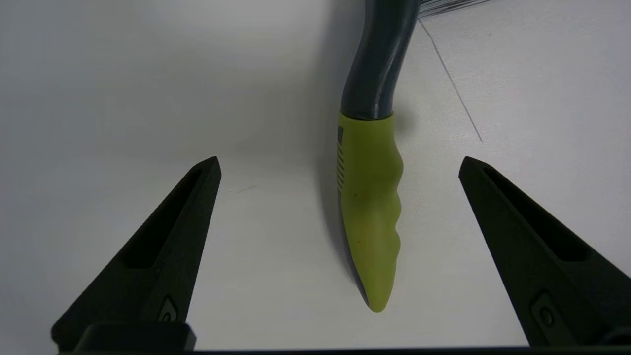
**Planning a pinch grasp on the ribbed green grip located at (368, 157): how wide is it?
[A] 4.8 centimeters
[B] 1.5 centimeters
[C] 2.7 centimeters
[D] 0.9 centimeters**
[C]

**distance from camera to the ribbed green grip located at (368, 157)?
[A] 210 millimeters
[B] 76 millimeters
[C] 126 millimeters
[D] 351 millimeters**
[C]

